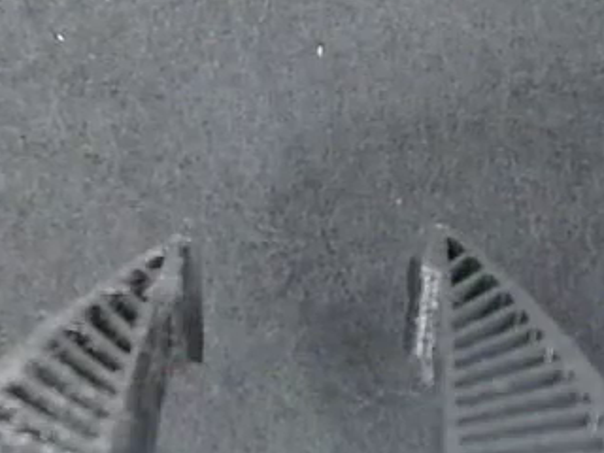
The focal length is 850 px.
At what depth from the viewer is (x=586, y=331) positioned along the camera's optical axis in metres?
0.158

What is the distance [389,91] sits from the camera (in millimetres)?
159

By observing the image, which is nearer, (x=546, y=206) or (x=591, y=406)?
(x=591, y=406)

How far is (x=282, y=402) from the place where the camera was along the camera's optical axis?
156 mm

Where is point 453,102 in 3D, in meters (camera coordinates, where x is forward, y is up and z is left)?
(0.160, 0.023, -0.028)

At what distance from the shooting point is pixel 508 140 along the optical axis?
6.29 inches

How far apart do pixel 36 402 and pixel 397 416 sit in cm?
7.9

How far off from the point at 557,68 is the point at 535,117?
0.034 feet

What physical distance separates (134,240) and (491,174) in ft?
0.219

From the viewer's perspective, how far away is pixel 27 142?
0.157 m

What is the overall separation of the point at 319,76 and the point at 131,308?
0.220 feet

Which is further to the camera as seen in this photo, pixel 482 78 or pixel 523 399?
pixel 482 78

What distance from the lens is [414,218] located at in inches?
6.22

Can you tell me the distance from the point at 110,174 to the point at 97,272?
0.018 metres

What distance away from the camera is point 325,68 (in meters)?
0.159

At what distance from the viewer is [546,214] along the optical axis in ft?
0.522

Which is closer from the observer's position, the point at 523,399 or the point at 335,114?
the point at 523,399

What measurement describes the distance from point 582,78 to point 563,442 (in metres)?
0.088

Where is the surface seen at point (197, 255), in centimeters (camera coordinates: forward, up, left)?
(15.1, -0.5, 1.8)

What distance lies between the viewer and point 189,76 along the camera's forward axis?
6.24 inches

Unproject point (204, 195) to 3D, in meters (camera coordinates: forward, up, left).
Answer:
(0.157, 0.006, 0.018)
